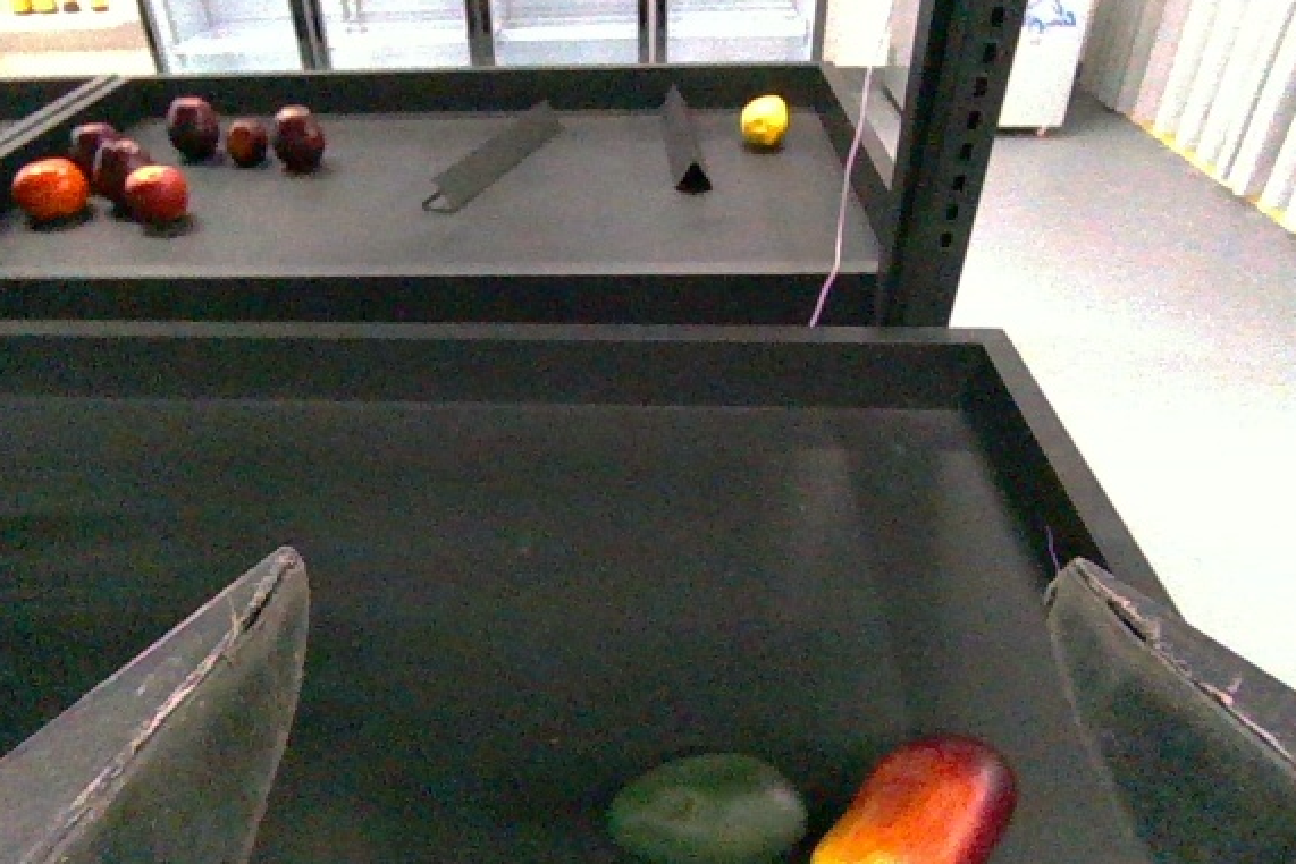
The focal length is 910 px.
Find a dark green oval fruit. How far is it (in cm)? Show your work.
Pixel: (711, 817)
Opposite edges: (607, 815), (806, 815)
Size in the image = 806 - 607 = 199 px
True size ≈ 10.0 cm
Distance from the camera = focal length · true size / size in the image = 910 · 10.0 / 199 = 45.7 cm
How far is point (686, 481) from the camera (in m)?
0.727
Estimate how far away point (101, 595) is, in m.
0.632
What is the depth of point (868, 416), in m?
0.795
